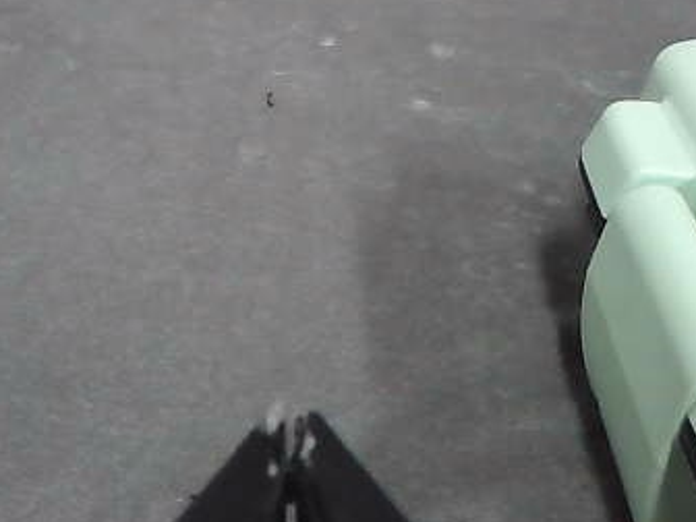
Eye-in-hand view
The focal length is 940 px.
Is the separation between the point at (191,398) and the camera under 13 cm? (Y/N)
N
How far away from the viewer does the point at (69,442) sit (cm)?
27 cm
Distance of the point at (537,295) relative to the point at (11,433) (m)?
0.19 m
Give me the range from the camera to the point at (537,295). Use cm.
36 cm
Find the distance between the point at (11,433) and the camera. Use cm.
27 cm
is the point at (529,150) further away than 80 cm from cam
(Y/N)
N
